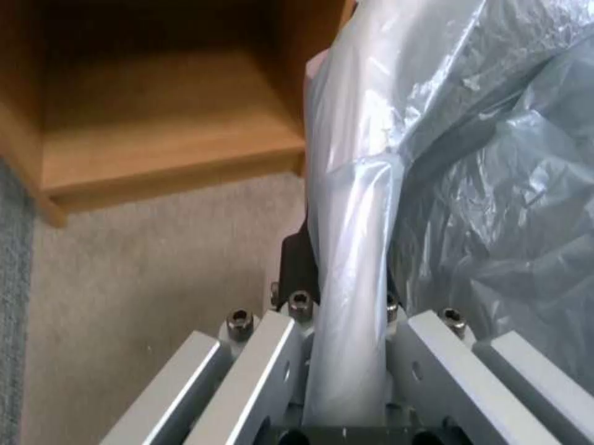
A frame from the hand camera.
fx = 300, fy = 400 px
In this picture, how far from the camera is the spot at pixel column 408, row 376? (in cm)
Approximately 9.1 centimeters.
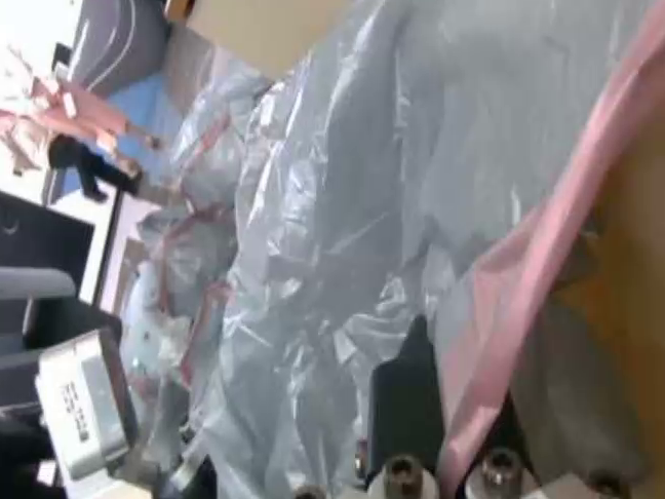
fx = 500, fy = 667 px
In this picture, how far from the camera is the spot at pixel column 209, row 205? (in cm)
Approximately 106.1 centimeters.
